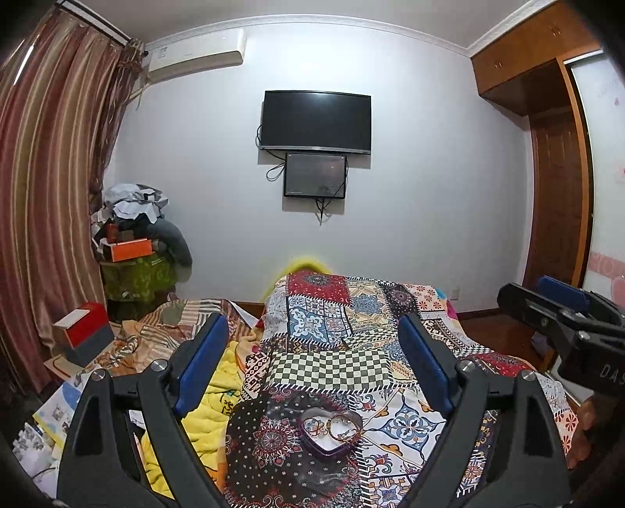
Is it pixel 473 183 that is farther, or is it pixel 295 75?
pixel 473 183

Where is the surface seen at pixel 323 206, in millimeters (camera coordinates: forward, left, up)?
(1615, -67, 307)

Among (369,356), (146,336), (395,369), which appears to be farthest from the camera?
(146,336)

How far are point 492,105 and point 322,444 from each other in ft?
8.524

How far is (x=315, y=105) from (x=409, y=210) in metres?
0.994

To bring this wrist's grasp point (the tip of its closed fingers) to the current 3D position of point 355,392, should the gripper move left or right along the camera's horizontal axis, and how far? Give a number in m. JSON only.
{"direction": "right", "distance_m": 0.085}

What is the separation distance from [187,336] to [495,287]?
2474 millimetres

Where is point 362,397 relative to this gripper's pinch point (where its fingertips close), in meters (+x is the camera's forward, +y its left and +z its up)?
(0.276, -0.097, -0.253)

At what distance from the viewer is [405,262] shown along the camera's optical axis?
172.1cm

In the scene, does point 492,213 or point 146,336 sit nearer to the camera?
point 146,336

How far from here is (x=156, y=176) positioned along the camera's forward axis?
4.953 ft

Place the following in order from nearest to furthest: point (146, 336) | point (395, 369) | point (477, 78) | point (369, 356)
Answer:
point (395, 369)
point (369, 356)
point (146, 336)
point (477, 78)

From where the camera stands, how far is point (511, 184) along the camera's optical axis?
1.590 m

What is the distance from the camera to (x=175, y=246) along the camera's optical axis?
57.48 inches

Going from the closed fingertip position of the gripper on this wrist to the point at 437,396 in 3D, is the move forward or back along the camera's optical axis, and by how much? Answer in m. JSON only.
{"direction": "back", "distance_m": 0.062}

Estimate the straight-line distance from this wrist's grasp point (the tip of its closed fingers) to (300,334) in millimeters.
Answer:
589

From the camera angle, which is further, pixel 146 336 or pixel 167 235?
pixel 167 235

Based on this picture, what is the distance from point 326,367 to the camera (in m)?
0.480

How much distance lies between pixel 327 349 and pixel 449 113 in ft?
6.323

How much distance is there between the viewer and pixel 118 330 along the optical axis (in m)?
0.759

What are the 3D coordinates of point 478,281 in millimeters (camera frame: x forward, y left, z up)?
(1789, -1490, -269)

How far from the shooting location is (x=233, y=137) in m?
1.492

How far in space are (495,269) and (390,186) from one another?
51.87 inches

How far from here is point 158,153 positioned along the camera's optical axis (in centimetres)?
147.7

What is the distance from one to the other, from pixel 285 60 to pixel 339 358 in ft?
6.253

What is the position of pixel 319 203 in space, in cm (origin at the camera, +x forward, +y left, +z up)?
(161.0, -4.3, 32.8)

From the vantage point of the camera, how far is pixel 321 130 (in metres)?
1.442
